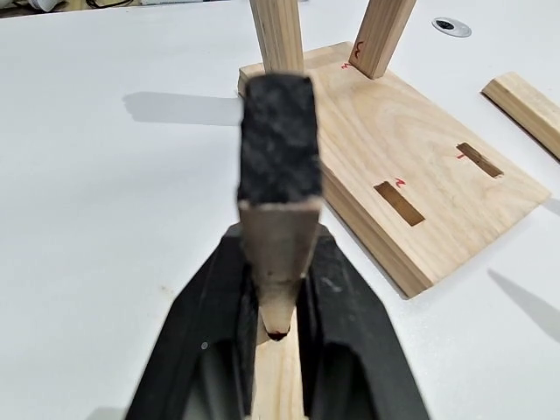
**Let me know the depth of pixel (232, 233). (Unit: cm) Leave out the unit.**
8.0

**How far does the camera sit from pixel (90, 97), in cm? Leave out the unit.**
23.3

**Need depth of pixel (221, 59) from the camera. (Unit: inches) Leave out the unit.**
11.1

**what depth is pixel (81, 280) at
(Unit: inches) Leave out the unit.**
6.1

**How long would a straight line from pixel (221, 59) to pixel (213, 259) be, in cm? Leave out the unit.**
28.0

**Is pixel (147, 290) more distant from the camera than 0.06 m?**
yes

